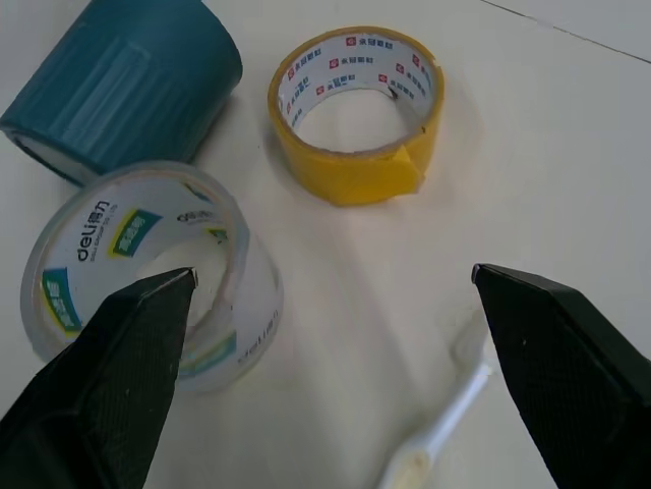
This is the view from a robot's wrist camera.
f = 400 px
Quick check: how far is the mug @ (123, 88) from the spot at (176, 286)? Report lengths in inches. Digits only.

4.8

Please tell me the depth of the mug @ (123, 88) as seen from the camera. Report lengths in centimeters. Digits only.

17.0

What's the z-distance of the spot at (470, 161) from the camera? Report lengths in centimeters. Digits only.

20.3

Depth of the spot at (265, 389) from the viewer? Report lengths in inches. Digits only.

6.8

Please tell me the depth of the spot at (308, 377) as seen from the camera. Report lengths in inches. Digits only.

6.8

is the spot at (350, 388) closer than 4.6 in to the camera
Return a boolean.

false

